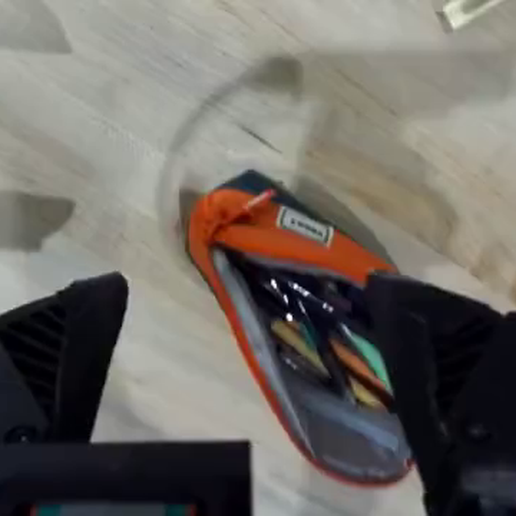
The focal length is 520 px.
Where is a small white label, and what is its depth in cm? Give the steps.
Location: (295, 221)
Edge pixels: (278, 215), (331, 236)
Apparent span = √((331 − 278)² + (236 − 215)²) = 57 px
Real span ≈ 3.6 cm
Distance from the camera = focal length × real span ÷ apparent span = 520 × 3.6 ÷ 57 = 32.8 cm
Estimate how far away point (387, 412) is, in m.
0.377
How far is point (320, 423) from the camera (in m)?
0.346
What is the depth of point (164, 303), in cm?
39.7
